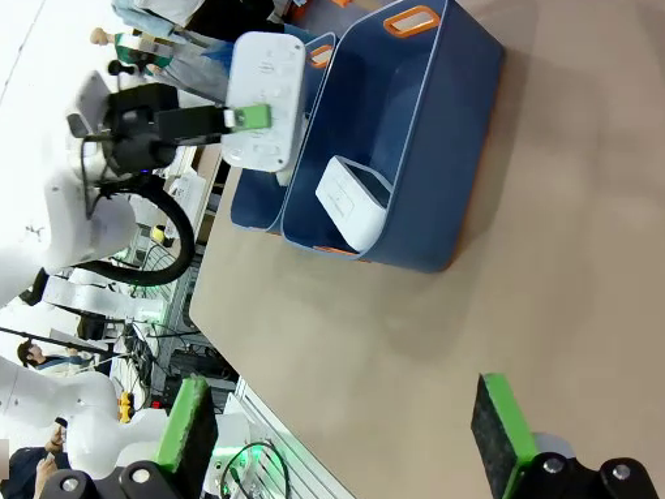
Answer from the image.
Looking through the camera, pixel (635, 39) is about 12 inches away.
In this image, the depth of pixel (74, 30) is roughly 160 inches.
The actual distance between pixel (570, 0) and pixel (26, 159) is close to 187 inches.
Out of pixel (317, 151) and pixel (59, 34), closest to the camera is pixel (317, 151).
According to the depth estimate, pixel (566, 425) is 11 inches from the camera.
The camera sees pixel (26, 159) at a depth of 152 inches.
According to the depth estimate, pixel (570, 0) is 15 inches from the camera.
